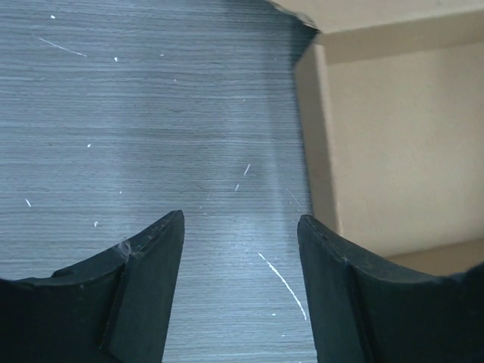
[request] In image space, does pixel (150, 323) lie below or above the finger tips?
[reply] below
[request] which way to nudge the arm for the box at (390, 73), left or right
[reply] right
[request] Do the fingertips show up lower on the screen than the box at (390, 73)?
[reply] yes
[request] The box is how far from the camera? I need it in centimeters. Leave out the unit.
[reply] 25.4
